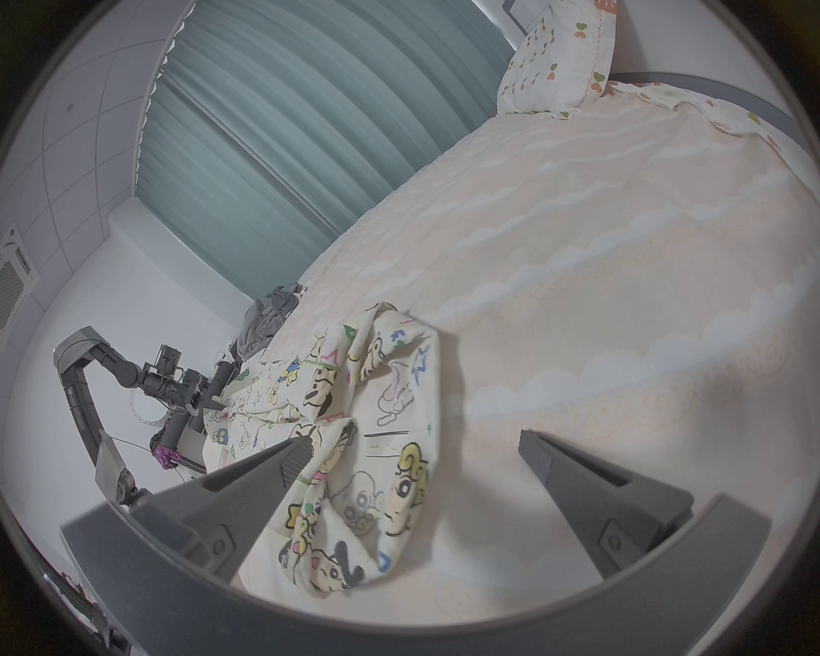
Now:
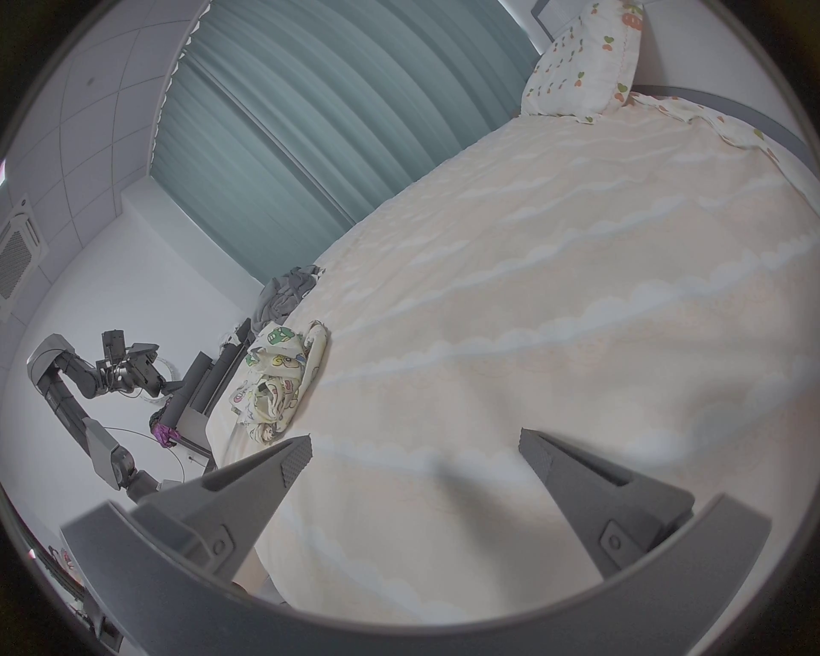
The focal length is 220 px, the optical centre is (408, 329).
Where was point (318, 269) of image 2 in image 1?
[301, 287]
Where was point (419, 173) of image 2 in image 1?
[399, 182]
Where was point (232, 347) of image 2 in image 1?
[226, 365]
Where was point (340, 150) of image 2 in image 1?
[320, 163]
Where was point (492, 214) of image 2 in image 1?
[449, 236]
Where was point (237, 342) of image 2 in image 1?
[231, 360]
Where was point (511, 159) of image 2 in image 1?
[480, 167]
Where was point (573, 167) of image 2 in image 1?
[540, 173]
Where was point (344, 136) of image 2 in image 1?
[323, 149]
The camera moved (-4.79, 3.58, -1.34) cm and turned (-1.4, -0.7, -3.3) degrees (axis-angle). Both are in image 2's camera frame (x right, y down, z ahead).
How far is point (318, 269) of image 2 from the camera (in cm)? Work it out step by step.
In image 1: (301, 287)
Lens distortion: too large to triangulate
Depth ≈ 90.8 cm
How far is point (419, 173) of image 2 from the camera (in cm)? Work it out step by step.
In image 1: (399, 182)
Lens distortion: too large to triangulate
Depth ≈ 127.4 cm
